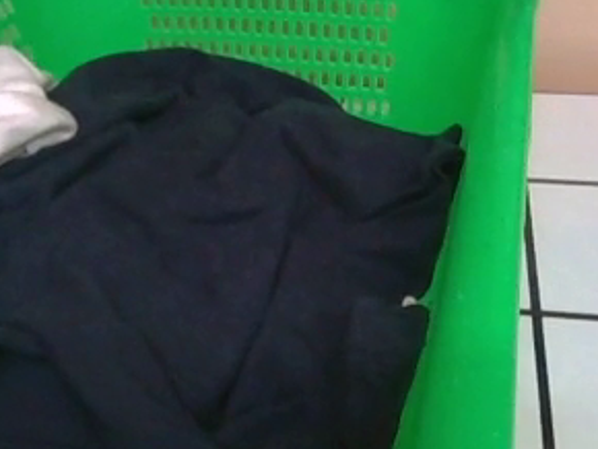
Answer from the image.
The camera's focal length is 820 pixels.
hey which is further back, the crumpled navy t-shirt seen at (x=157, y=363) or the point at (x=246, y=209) The point at (x=246, y=209).
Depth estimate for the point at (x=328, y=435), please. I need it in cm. About 20.7 centimetres.
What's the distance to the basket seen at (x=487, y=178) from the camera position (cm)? About 22.0 centimetres.
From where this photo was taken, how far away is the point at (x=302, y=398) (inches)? About 8.5 inches.
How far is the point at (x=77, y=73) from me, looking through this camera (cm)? About 36.4 centimetres.
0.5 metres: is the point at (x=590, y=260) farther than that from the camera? Nope.
